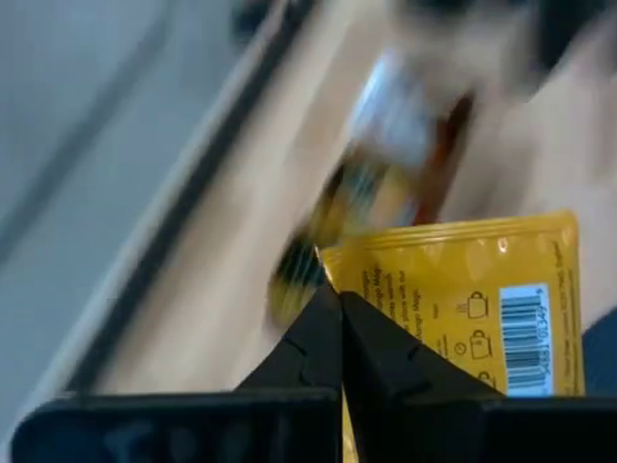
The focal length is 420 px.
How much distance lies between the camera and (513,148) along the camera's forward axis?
36.8cm

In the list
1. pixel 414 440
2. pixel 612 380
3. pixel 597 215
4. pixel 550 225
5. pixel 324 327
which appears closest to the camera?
pixel 414 440

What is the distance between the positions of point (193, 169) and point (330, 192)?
149mm

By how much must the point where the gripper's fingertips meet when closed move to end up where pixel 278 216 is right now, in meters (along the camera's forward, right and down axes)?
(0.255, -0.036, -0.033)

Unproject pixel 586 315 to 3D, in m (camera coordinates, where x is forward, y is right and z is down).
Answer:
(0.297, 0.200, 0.060)

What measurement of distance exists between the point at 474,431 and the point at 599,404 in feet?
0.04

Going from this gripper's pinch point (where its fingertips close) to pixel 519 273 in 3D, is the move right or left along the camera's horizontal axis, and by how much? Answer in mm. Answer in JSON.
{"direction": "right", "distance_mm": 44}

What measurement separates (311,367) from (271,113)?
1.256 ft

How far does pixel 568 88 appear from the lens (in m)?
0.39

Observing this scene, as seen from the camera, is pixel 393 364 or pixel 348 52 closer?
pixel 393 364

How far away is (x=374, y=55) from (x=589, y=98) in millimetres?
208

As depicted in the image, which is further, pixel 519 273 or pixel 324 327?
pixel 519 273

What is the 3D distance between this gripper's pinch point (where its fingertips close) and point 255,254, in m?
0.25

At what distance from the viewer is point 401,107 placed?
31.5cm

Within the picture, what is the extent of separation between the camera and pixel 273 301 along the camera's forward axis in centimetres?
25.7

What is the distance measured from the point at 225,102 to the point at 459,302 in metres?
0.36

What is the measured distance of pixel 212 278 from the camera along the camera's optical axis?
0.34 meters

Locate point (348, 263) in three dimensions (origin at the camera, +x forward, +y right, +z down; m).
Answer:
(0.105, 0.010, 0.008)

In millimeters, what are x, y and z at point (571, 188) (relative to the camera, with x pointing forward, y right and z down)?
(344, 218, -36)

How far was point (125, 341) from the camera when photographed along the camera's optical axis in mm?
327

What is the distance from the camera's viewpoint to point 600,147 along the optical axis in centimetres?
35.8

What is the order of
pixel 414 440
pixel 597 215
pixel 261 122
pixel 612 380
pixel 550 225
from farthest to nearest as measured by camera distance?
pixel 261 122 → pixel 597 215 → pixel 612 380 → pixel 550 225 → pixel 414 440

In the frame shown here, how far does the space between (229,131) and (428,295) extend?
335 millimetres

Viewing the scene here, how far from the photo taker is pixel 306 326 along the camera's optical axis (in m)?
0.08

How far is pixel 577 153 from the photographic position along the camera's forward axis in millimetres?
359

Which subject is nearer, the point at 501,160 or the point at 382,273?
the point at 382,273

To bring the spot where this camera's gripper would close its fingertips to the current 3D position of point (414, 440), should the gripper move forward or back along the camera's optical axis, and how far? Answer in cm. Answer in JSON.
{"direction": "back", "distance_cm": 5.5}
